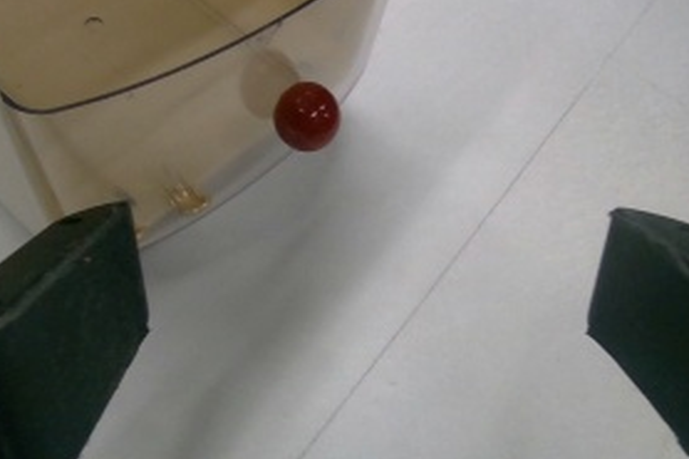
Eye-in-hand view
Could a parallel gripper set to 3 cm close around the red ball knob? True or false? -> True.
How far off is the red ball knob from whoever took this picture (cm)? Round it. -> Roughly 13 cm.
